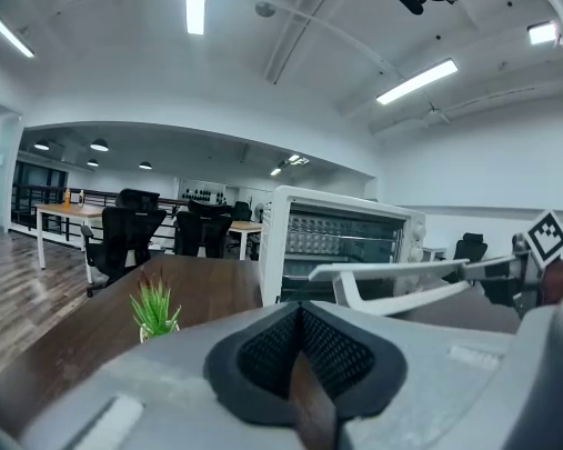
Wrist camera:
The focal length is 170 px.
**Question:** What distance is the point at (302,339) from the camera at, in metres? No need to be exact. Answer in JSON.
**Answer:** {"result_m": 0.10}

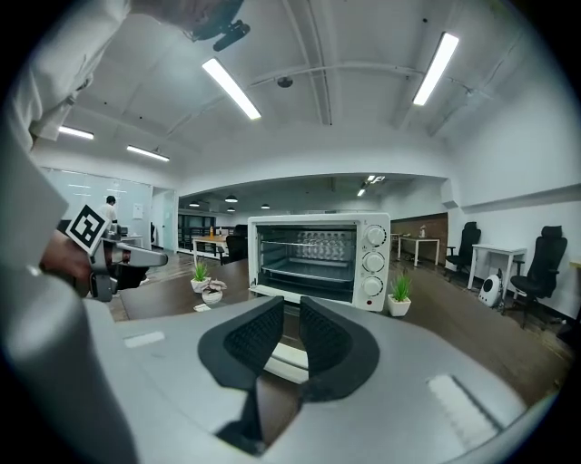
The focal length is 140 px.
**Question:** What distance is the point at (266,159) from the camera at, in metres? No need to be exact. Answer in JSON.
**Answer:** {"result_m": 2.72}

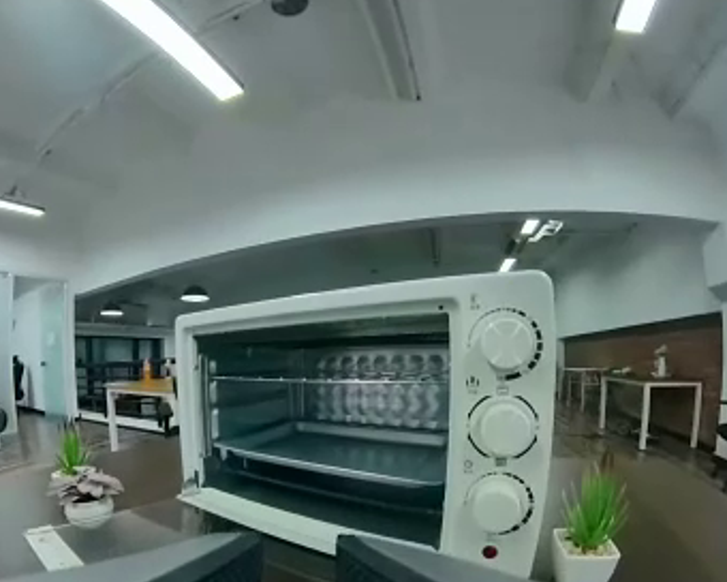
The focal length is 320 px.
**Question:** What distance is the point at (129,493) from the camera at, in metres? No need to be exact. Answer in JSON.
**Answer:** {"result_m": 0.33}

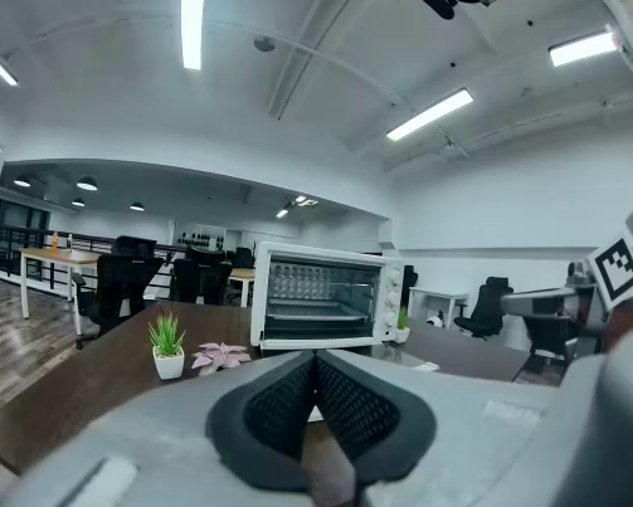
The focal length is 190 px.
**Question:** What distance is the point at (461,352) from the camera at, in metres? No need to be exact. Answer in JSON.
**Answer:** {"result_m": 0.46}

